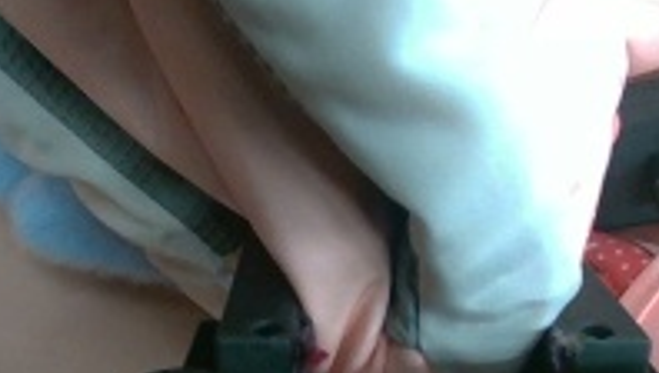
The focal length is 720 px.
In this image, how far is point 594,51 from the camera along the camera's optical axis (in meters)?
0.08

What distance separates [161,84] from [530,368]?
0.174 feet

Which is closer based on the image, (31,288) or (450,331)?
(450,331)

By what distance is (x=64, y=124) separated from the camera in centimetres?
9.0

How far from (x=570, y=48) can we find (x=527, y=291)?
0.084 ft

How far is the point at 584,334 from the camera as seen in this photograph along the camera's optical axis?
7.6cm

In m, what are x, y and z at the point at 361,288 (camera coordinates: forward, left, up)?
(0.082, -0.004, -0.012)

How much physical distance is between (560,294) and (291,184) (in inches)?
1.27

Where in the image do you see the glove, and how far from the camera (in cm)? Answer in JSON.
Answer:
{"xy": [344, 74], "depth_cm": 6.4}

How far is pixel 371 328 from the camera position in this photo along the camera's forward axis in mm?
83

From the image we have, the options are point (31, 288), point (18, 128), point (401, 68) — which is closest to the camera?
point (401, 68)

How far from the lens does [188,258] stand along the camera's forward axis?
0.10 metres

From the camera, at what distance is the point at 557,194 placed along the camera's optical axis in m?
0.07

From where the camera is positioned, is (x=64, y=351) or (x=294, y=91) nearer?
(x=294, y=91)

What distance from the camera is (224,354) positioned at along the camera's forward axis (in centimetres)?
7.7

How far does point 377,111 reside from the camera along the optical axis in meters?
0.07

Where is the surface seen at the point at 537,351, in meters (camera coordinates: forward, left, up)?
(0.079, -0.023, -0.019)
